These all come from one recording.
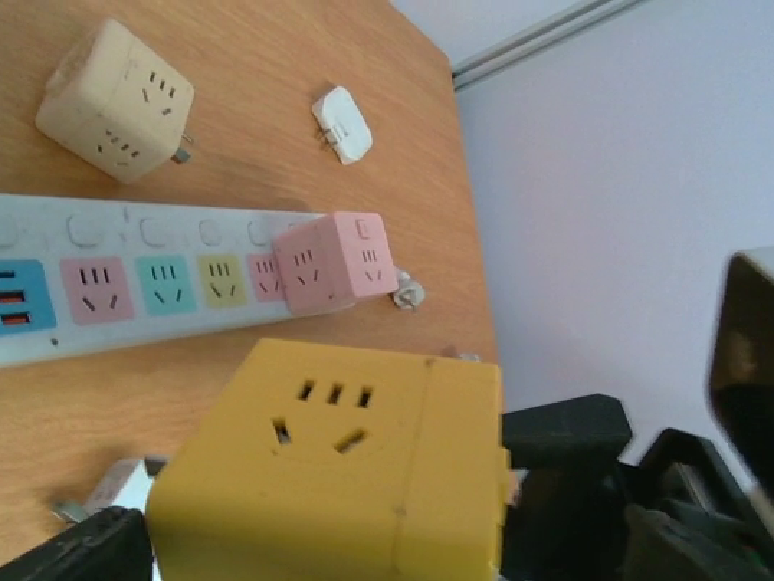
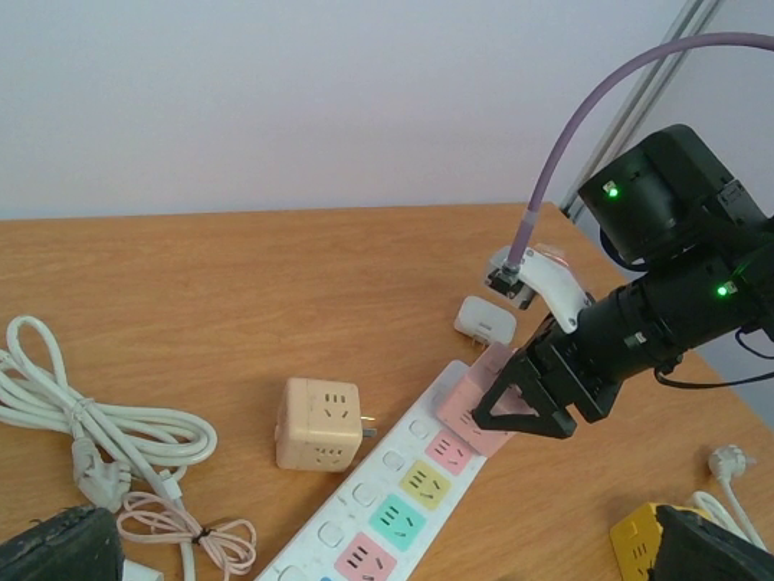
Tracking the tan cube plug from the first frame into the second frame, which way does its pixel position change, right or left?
Right.
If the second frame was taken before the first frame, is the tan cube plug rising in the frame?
Yes.
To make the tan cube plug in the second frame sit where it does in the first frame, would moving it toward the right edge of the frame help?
No.
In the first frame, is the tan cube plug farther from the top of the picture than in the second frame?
No.
